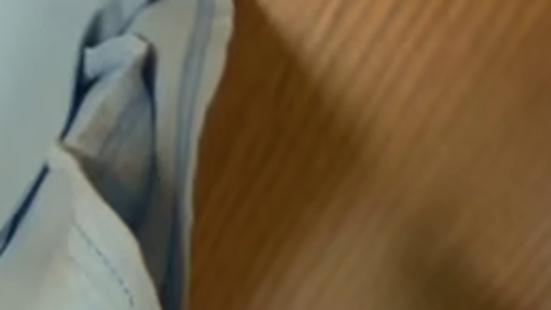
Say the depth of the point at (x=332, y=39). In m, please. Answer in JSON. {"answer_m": 0.367}
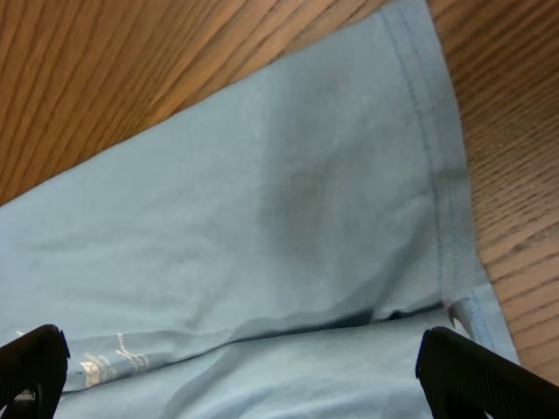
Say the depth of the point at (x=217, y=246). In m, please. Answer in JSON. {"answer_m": 0.231}
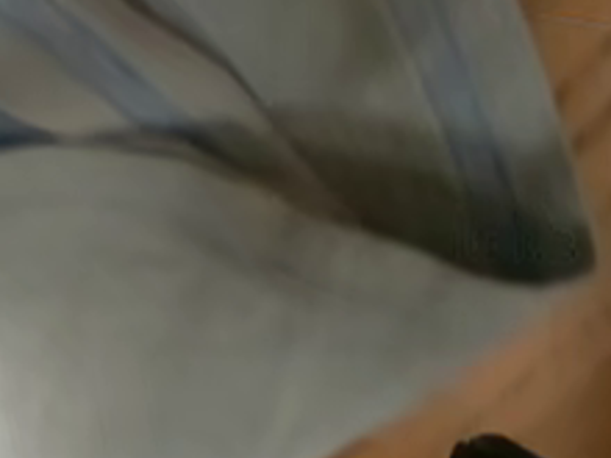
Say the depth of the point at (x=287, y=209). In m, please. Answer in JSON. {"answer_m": 0.144}
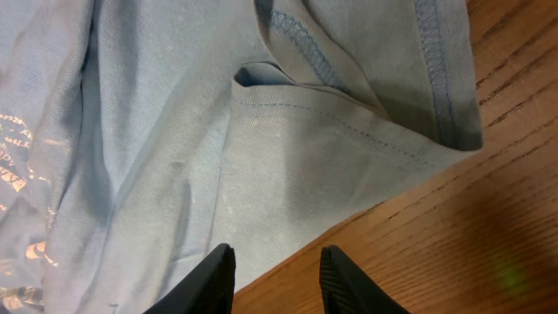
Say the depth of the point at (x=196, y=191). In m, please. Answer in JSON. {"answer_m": 0.172}
